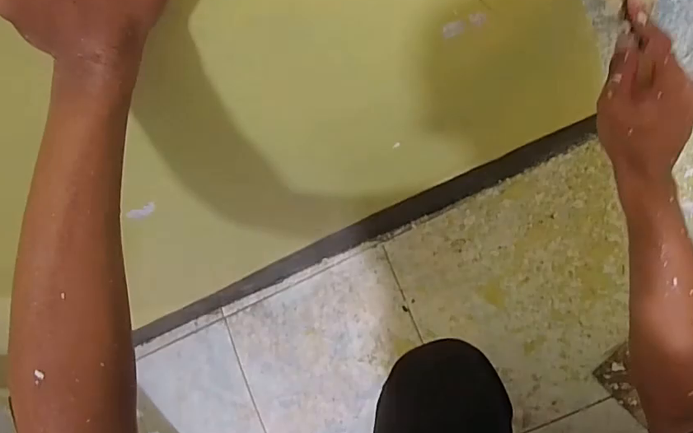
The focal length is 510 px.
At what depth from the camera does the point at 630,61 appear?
1.068ft

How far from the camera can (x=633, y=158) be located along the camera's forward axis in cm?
33.0

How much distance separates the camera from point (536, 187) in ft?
2.51

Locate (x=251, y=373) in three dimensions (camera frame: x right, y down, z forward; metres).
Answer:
(-0.202, 0.311, 0.973)

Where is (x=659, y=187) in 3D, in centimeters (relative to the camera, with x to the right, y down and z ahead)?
(23.4, -2.0, 32.8)

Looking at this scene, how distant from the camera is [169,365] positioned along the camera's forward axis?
107.6 cm

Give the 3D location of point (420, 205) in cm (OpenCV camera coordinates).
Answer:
(12.2, -1.8, 83.2)

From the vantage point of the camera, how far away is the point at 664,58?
298 millimetres

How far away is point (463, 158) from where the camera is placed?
704mm

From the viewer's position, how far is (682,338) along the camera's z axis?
0.33 m

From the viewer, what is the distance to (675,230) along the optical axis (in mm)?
333

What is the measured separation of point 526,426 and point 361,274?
380 mm

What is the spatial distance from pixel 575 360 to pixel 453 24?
1.855ft

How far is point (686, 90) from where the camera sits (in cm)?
29.7
